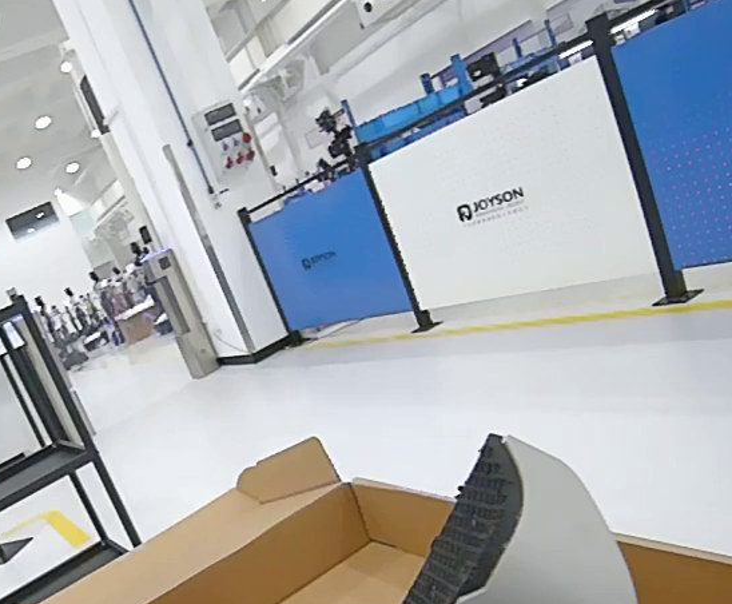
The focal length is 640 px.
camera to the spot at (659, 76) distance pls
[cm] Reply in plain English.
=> Measured from the camera, the spot at (659, 76) is 319.8 centimetres away.
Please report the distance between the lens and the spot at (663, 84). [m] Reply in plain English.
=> The camera is separated from the spot at (663, 84) by 3.192 metres.
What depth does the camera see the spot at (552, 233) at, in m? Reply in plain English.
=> The spot at (552, 233) appears at a camera distance of 3.625 metres.
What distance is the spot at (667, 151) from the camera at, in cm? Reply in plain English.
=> From where the picture was taken, the spot at (667, 151) is about 326.4 centimetres away.
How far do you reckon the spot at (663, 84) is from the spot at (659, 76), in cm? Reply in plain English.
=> The distance from the spot at (663, 84) to the spot at (659, 76) is 3.7 centimetres.
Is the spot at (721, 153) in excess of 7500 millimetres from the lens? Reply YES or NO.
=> NO.
